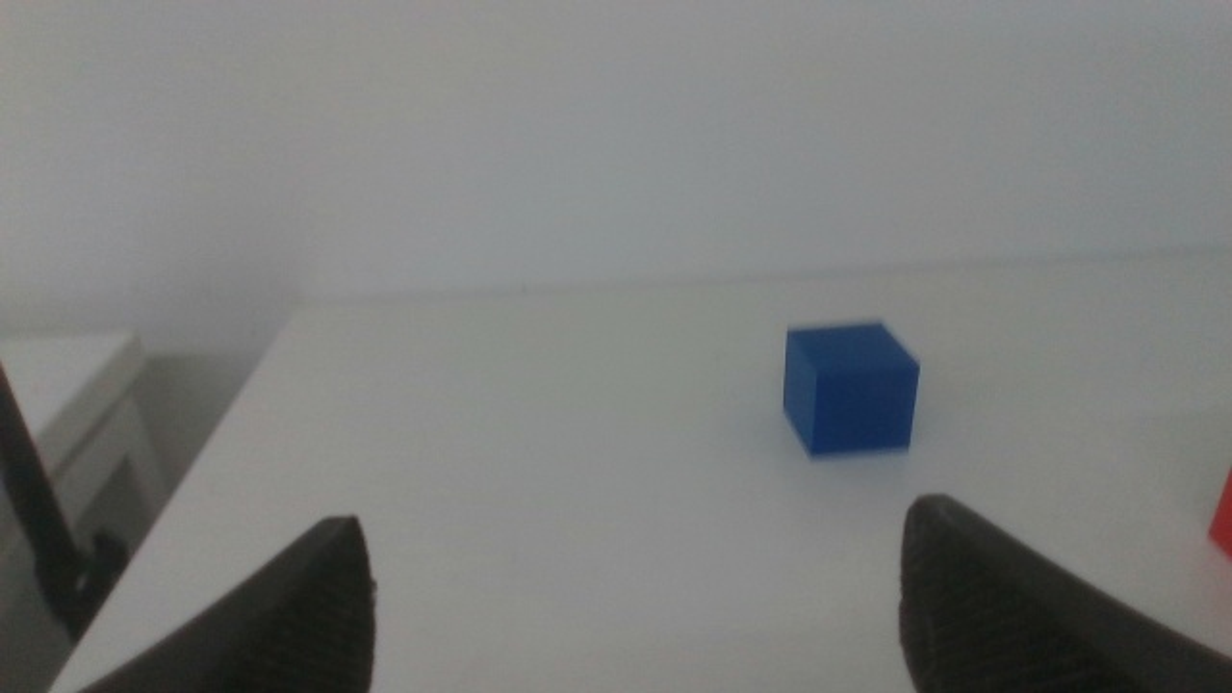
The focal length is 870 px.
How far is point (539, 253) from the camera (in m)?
0.621
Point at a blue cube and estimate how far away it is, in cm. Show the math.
Position in the image: (849, 387)
Endpoints: (784, 389), (917, 389)
Size in pixels = 917 - 784 = 133 px
True size ≈ 6.7 cm
Distance = focal length · true size / size in pixels = 870 · 6.7 / 133 = 43.8 cm
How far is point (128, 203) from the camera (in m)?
0.587
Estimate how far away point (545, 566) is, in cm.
38.1
